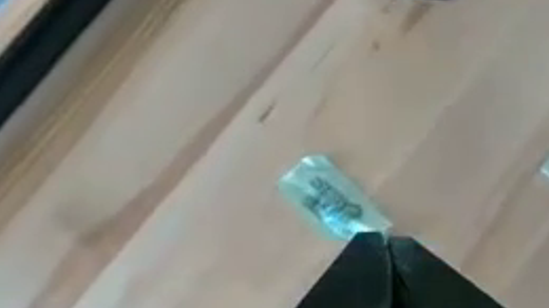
The distance from the camera to the packet at x=330, y=197 is 387 mm.
Relative to the camera, the surface at x=220, y=199 sits at a depth of 389 mm.
The estimated depth of the surface at x=197, y=176 from the camera is 390 mm.
